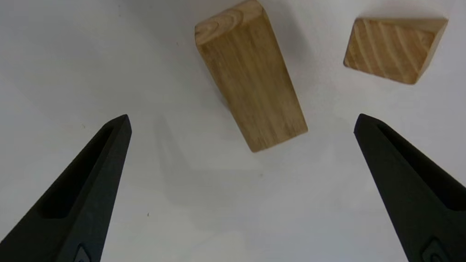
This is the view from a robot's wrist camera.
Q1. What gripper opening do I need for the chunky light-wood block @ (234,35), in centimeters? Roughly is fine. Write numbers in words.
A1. Three centimetres

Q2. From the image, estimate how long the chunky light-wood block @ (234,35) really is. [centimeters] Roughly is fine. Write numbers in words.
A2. Six centimetres

